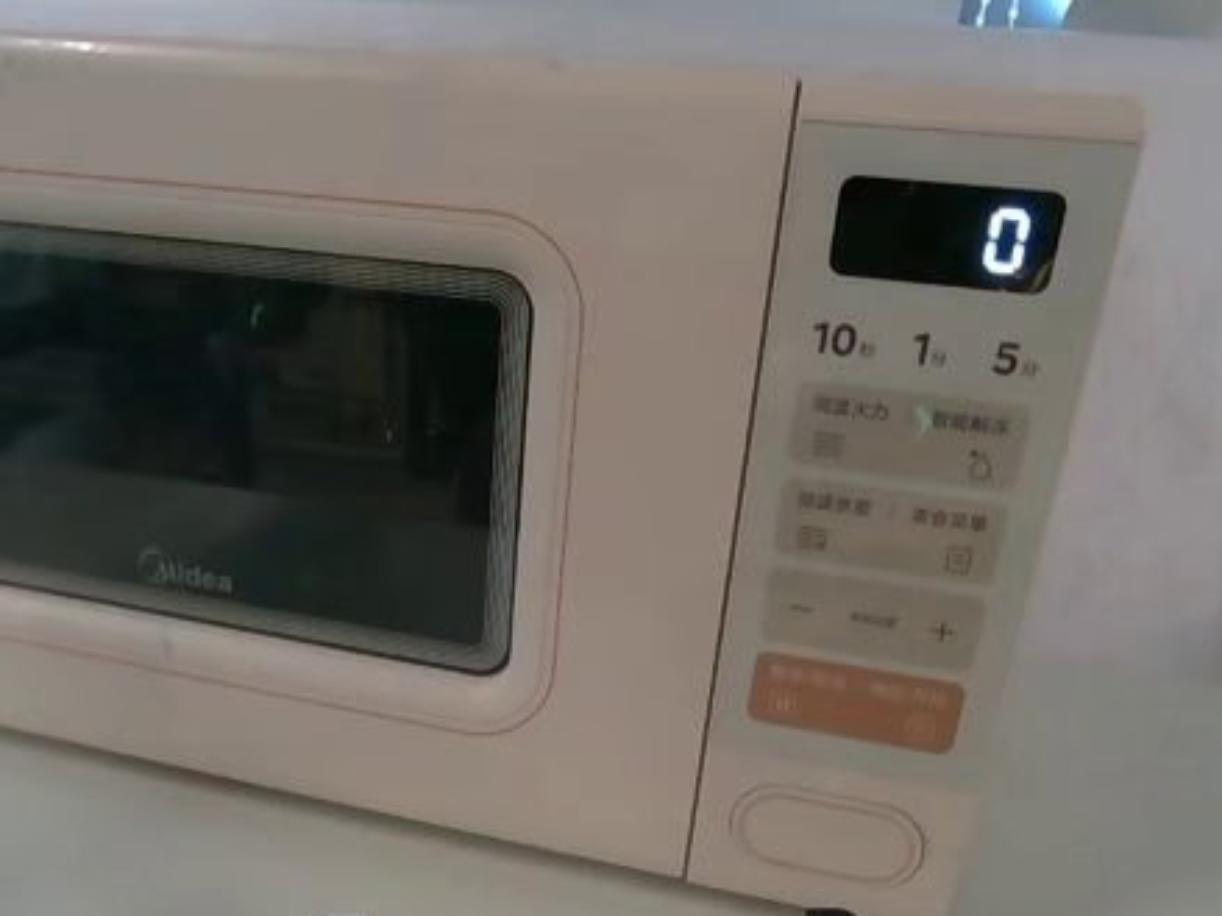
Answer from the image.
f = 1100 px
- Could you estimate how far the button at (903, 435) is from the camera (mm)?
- 285 mm
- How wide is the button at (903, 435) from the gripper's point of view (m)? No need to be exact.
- 0.02 m
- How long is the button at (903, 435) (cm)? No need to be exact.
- 6 cm
